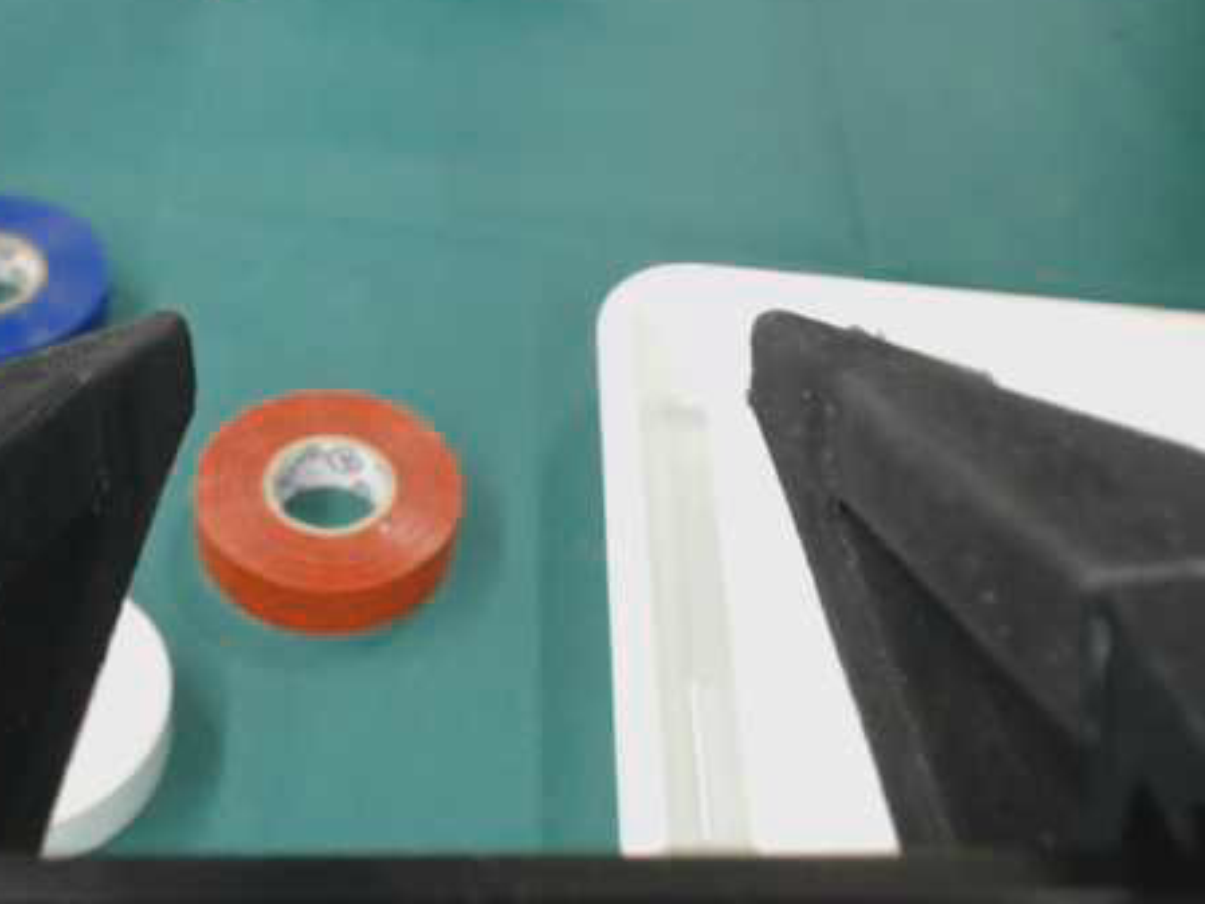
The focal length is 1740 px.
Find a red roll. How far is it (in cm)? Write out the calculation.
Position in the image: (296, 575)
Opposite edges: (197, 512), (460, 512)
Apparent size = 460 - 197 = 263 px
Physical size ≈ 7.0 cm
Distance = focal length × physical size / apparent size = 1740 × 7.0 / 263 = 46.3 cm
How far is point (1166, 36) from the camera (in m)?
0.74
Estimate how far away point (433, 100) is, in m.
0.64
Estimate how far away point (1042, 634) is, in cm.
9.2
